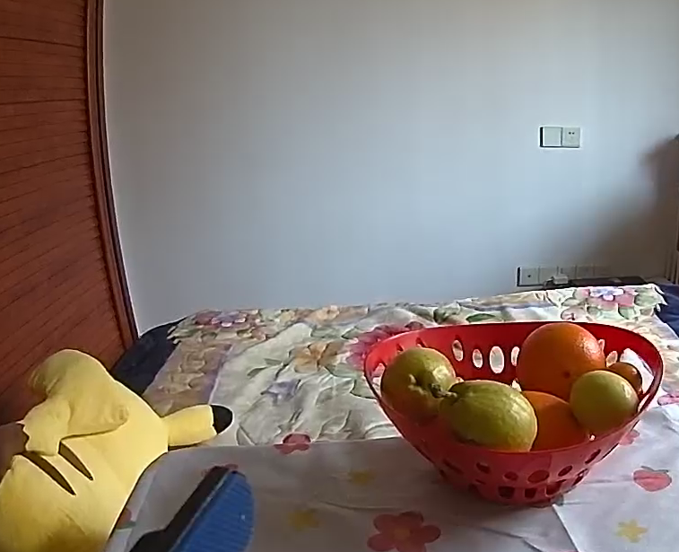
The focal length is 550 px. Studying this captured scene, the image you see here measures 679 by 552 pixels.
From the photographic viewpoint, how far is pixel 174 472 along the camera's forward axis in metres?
0.482

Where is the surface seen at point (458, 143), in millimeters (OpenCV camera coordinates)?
(460, -535, 2127)

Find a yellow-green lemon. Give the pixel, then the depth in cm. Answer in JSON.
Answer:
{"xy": [489, 413], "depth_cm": 33.3}

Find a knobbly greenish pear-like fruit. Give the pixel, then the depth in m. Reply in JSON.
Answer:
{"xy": [417, 381], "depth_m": 0.395}

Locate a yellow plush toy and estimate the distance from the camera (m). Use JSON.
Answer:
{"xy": [52, 467], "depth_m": 0.590}

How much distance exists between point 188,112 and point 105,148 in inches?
38.21

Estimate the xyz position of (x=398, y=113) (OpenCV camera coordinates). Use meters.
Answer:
(0.213, -0.641, 2.111)

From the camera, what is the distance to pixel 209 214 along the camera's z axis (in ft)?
7.499

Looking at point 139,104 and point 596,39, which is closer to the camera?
point 596,39

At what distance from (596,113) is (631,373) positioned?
1972 mm

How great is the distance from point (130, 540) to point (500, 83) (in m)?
2.071

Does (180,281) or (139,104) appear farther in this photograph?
(180,281)

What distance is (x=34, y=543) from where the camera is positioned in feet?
1.641

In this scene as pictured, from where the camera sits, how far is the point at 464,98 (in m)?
2.069

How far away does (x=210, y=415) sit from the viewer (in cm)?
90.8

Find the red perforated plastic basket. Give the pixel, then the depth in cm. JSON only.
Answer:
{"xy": [514, 483], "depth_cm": 35.3}

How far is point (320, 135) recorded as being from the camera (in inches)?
85.03

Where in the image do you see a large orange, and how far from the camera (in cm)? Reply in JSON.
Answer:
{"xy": [561, 357], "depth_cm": 41.9}

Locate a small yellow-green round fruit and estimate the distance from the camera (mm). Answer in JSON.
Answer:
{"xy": [604, 398], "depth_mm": 356}

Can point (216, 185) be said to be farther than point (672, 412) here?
Yes

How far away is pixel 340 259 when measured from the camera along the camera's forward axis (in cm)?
230.8

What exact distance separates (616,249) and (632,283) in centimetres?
18.1

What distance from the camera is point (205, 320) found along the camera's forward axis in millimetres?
1512
